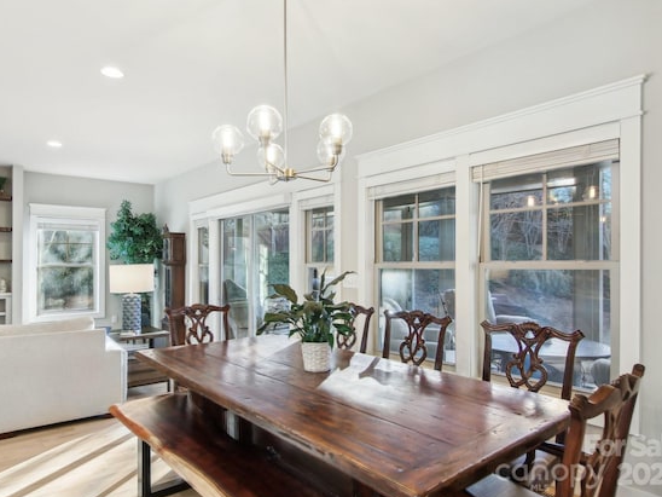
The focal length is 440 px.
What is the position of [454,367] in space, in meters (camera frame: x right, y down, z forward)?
(0.89, 0.85, 3.19)

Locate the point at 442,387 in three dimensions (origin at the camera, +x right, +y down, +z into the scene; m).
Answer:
(0.49, 0.62, 1.97)

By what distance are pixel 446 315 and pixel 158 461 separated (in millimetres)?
2264

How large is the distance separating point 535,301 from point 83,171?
6.53 metres

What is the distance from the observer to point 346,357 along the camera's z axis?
8.38 feet

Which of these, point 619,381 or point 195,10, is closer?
point 619,381

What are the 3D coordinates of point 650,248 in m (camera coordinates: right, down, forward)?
(1.61, 0.00, 2.26)

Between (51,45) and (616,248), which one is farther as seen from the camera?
(51,45)

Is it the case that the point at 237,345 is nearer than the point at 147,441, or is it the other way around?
the point at 147,441

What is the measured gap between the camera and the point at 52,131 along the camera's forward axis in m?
4.68

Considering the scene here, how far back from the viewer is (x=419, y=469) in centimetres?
119

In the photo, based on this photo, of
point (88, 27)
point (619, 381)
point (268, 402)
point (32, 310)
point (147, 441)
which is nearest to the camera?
point (619, 381)

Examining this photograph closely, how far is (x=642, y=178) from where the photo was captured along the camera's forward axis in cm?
228

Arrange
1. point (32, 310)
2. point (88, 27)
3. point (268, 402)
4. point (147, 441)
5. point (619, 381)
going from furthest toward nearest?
point (32, 310) → point (88, 27) → point (147, 441) → point (268, 402) → point (619, 381)

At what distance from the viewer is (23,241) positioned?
6.45 metres

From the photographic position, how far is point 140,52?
3.00 metres

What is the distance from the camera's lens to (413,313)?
2746mm

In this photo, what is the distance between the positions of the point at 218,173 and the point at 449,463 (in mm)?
5322

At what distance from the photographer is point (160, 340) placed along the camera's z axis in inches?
219

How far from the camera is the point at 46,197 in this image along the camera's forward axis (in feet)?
22.3

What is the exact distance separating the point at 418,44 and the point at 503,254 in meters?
1.49

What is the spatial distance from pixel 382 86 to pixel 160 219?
5.33m

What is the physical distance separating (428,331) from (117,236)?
5447 mm
